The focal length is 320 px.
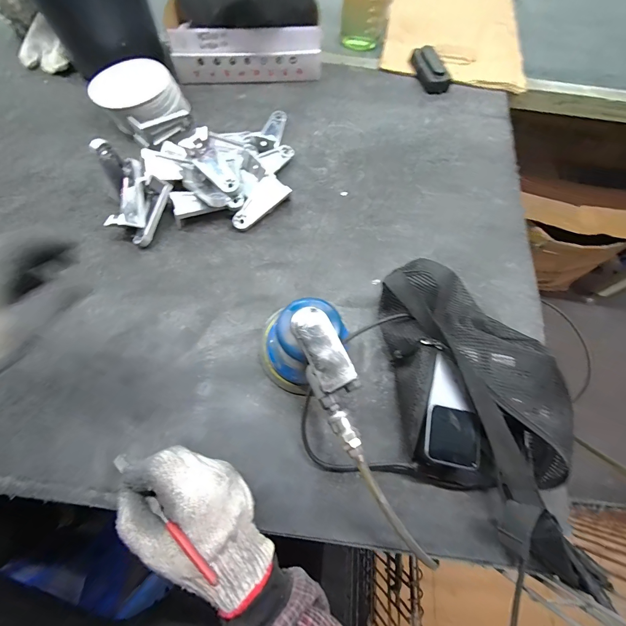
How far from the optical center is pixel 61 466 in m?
0.343

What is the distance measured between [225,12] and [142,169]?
30.1 cm

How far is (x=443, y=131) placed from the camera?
571mm

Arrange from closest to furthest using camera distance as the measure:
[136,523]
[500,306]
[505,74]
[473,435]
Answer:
[136,523] → [473,435] → [500,306] → [505,74]

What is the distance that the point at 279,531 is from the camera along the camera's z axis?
329 millimetres

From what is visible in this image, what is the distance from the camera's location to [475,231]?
48.6 centimetres

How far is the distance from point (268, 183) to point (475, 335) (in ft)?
1.145

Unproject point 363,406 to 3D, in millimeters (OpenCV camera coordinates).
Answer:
(61, 113, 385)

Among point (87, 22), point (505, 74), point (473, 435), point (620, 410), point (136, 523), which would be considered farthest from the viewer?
point (620, 410)

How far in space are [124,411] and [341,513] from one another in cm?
27.1

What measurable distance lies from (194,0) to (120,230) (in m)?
0.454

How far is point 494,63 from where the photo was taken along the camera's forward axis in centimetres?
64.2

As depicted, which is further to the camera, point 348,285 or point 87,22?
point 87,22

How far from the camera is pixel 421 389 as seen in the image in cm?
34.7

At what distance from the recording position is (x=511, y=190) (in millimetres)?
513

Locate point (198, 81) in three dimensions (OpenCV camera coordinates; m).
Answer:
(-0.213, -0.431, 0.592)

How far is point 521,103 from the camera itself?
0.669 metres

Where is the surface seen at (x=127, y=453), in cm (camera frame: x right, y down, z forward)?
(-20.5, 15.5, 35.0)

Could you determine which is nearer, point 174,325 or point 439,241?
point 174,325

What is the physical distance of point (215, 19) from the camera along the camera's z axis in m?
0.521

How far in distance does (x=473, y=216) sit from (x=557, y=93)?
0.411m

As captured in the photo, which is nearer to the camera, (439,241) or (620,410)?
(439,241)

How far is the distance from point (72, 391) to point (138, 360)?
0.079 meters
